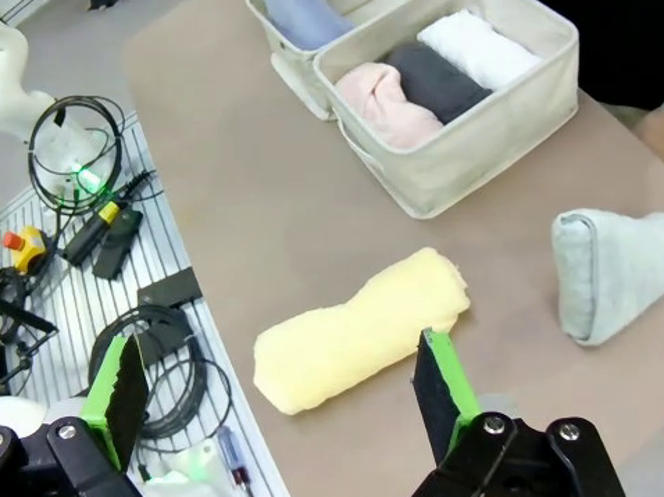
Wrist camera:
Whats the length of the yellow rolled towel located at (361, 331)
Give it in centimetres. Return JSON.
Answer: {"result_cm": 24.1}
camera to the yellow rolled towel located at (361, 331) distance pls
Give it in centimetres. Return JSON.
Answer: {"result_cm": 48.8}
